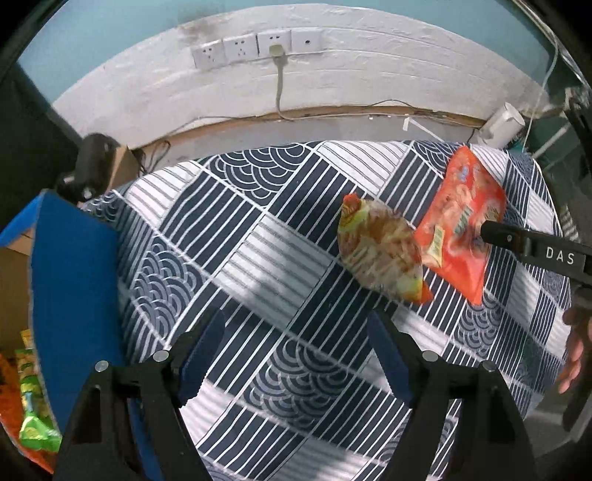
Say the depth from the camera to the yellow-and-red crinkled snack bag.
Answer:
14.5 centimetres
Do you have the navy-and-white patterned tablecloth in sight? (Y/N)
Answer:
Y
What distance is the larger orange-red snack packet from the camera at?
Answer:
17.7 centimetres
